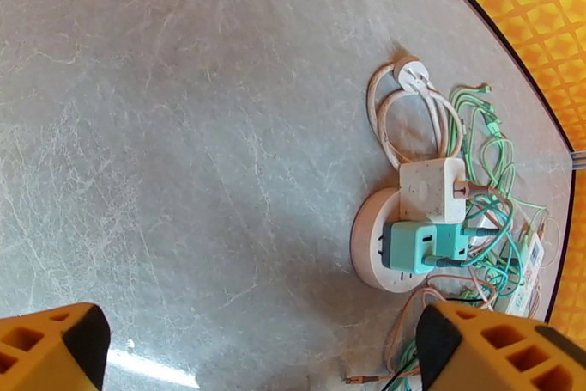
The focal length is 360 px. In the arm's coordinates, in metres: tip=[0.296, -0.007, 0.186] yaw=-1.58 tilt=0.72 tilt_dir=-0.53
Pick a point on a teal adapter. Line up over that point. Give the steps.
Teal adapter: at (416, 247)
Going straight down, the gripper lands at: (160, 239)
Offset right in the picture ≈ 0.182 m
Offset up in the picture ≈ -0.011 m
Picture right, in the arm's axes = (cos(yaw), sin(yaw)) = (cos(-1.58), sin(-1.58)) = (-0.009, -1.000)
Picture up, in the arm's axes = (-sin(yaw), cos(yaw)) = (1.000, -0.009)
Move = offset right × picture right + offset up × picture up = 0.182 × (-0.009, -1.000) + (-0.011) × (1.000, -0.009) = (-0.013, -0.182) m
Goal = tip + move = (0.296, -0.007) + (-0.013, -0.182) = (0.283, -0.189) m
Length of the move = √((-0.013)² + (-0.182)²) = 0.182 m
Lined up already (within 0.02 m)? 0.182 ≥ 0.02, so no
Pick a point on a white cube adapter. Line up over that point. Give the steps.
White cube adapter: at (431, 189)
Going straight down, the gripper lands at: (160, 239)
Offset right in the picture ≈ 0.200 m
Offset up in the picture ≈ 0.035 m
Picture right, in the arm's axes = (cos(yaw), sin(yaw)) = (cos(-1.58), sin(-1.58)) = (-0.009, -1.000)
Picture up, in the arm's axes = (-sin(yaw), cos(yaw)) = (1.000, -0.009)
Move = offset right × picture right + offset up × picture up = 0.200 × (-0.009, -1.000) + 0.035 × (1.000, -0.009) = (0.033, -0.200) m
Goal = tip + move = (0.296, -0.007) + (0.033, -0.200) = (0.329, -0.207) m
Length of the move = √(0.033² + (-0.200)²) = 0.203 m
Lined up already (within 0.02 m)? 0.203 ≥ 0.02, so no
